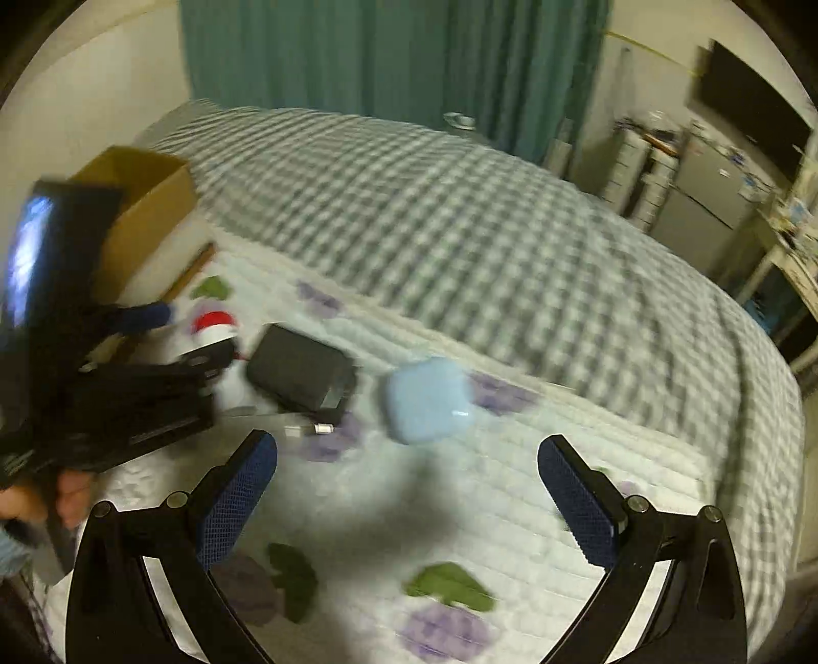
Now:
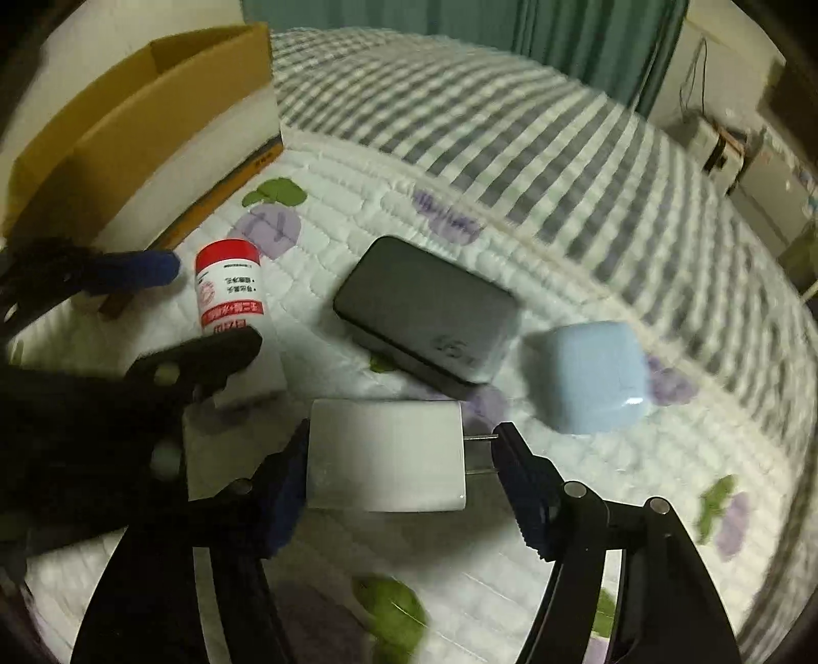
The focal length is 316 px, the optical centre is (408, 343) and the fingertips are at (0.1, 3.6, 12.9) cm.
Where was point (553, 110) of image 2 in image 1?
[415, 185]
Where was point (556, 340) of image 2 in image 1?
[391, 377]
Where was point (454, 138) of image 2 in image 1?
[329, 231]
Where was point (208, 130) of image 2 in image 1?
[161, 247]
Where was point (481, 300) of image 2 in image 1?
[325, 358]
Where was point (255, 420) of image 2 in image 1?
[204, 444]
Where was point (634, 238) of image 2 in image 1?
[471, 283]
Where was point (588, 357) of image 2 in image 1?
[415, 387]
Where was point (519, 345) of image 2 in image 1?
[374, 383]
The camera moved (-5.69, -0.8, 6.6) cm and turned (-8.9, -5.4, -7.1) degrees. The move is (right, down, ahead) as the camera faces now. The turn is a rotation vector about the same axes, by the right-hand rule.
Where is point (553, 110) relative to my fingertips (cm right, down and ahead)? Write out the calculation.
In image 1: (415, 185)
Lens distortion: too large to triangulate
Estimated depth ≈ 16.7 cm
Right of the camera ≈ 10.7 cm
Down from the camera ≈ -17.2 cm
Offset = (right, down, depth) - fingertips = (10.7, -17.2, 16.7) - (0.1, 3.6, 12.9) = (10.6, -20.8, 3.8) cm
Between the fingers? no
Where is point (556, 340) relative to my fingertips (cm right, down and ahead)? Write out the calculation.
In image 1: (391, 377)
Lens distortion: too large to triangulate
Estimated depth ≈ 12.4 cm
Right of the camera ≈ 6.3 cm
Down from the camera ≈ -0.1 cm
Offset = (right, down, depth) - fingertips = (6.3, -0.1, 12.4) - (0.1, 3.6, 12.9) = (6.2, -3.7, -0.5) cm
Between the fingers? no
